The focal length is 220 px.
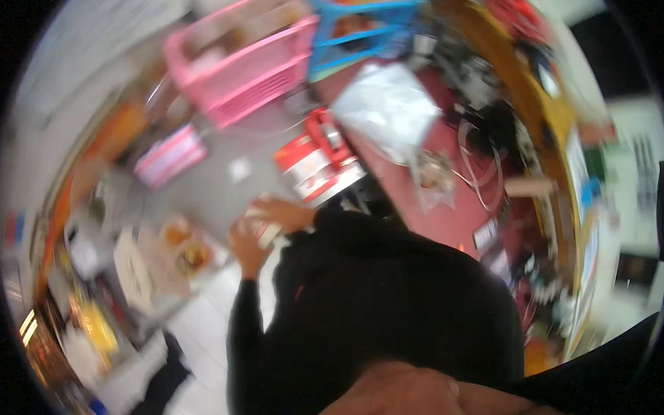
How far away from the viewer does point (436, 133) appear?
699mm

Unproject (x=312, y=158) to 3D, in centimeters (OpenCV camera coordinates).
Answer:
(-5.7, -14.2, 63.3)

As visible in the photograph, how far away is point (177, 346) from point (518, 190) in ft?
8.739

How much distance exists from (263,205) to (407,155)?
1.532 ft

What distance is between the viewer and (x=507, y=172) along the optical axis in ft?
2.622

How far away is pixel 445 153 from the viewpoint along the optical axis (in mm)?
673

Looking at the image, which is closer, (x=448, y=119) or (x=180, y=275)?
(x=180, y=275)

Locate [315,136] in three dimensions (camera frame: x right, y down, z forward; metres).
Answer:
(-0.048, -0.210, 0.629)

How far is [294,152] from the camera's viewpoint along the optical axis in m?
0.640

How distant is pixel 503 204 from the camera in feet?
2.640

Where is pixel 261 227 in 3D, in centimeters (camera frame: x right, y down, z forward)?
(-20.0, 5.5, 60.9)

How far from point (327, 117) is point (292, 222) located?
329 millimetres

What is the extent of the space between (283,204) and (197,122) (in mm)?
384

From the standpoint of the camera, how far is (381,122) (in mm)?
686

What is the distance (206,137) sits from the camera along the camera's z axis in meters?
0.591

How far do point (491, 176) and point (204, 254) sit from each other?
45.66 inches

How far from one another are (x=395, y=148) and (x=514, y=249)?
0.814m

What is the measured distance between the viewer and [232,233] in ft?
1.927

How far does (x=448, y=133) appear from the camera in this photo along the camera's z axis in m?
0.725
